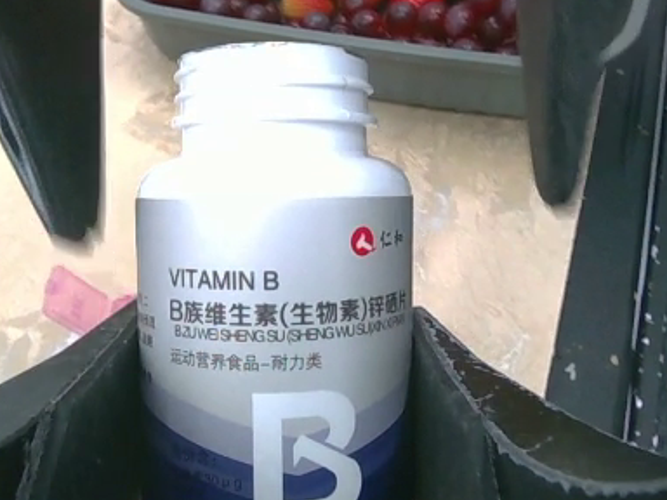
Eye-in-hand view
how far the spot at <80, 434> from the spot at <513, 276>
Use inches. ~12.1 inches
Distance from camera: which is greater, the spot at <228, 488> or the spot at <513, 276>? The spot at <513, 276>
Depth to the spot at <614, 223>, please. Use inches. ~15.6 inches
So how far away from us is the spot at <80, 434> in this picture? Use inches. ~3.9 inches
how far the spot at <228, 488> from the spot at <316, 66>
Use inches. ~2.7 inches
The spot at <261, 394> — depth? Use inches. ~4.2 inches
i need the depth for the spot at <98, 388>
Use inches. ~4.1 inches
